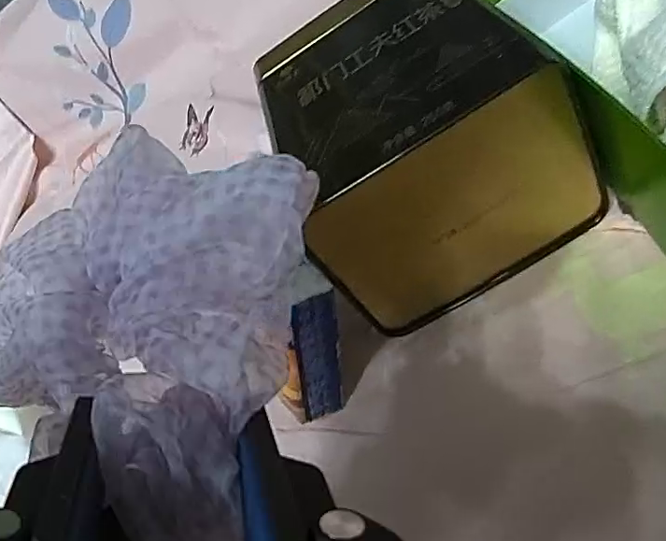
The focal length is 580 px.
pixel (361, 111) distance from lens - 8.9 inches
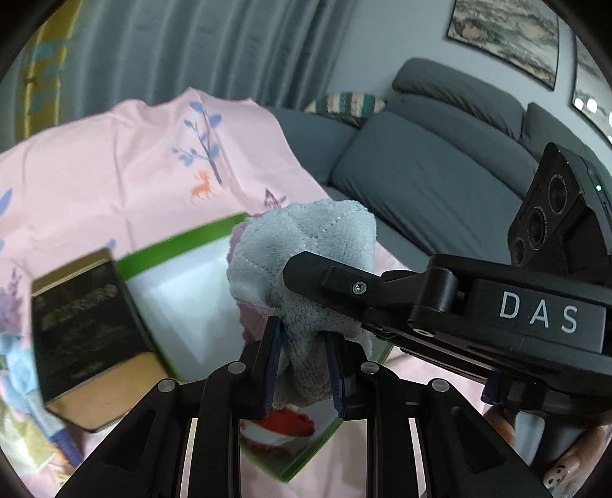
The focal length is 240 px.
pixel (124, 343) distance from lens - 5.2 inches
